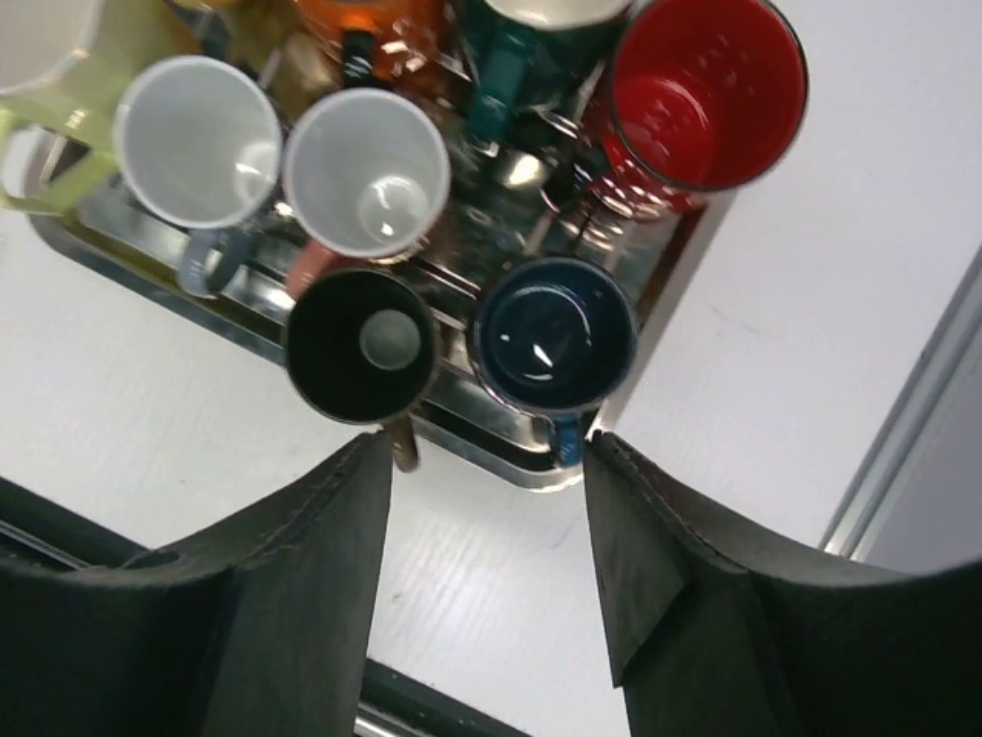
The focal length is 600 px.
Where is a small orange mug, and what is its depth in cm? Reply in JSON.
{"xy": [384, 39], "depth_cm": 27.4}
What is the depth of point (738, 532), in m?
0.084
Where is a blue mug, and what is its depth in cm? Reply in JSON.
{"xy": [554, 329], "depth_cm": 33.1}
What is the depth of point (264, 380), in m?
0.335
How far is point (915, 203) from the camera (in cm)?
34.2
